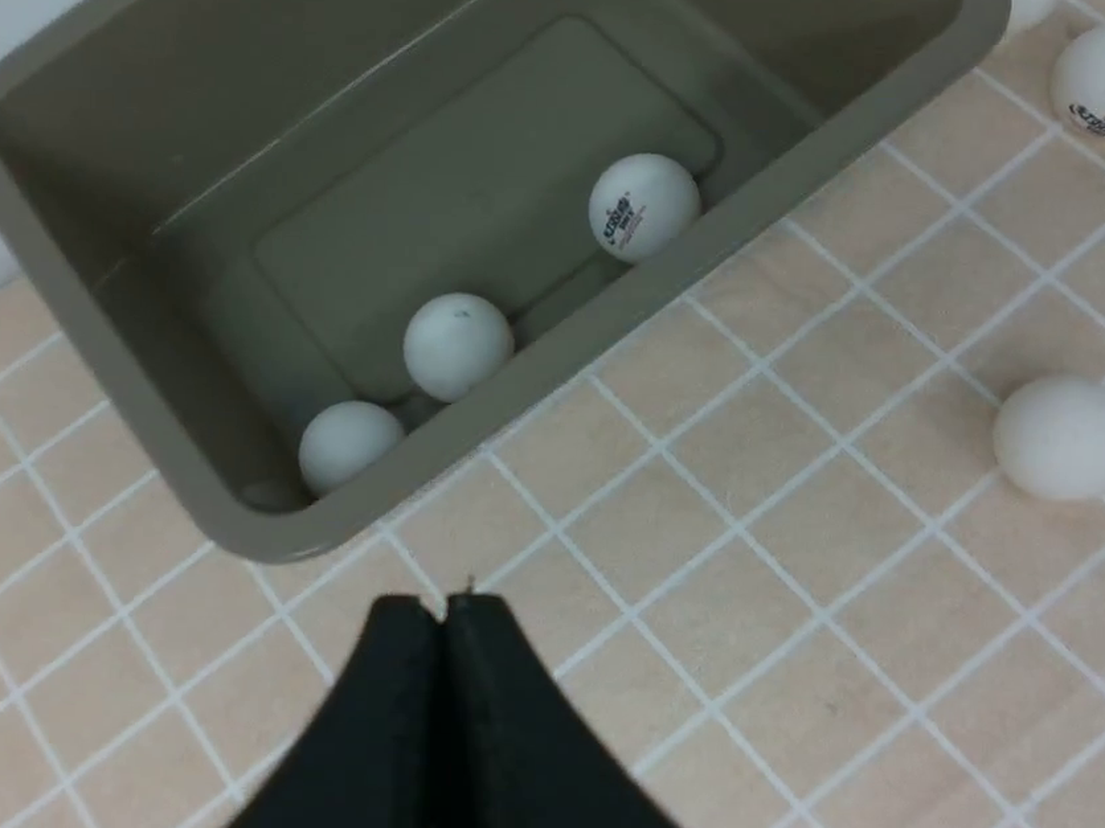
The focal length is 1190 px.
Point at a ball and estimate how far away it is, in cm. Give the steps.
Position in the image: (1064, 434)
Edge pixels: (1065, 376), (1065, 500)
Span in the image = 500 − 376 = 124 px
Actual span ≈ 3.8 cm
Depth = focal length × actual span / span in the image = 1190 × 3.8 / 124 = 36.5 cm
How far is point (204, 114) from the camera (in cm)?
47.9
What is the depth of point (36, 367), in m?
0.489
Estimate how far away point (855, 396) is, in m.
0.417
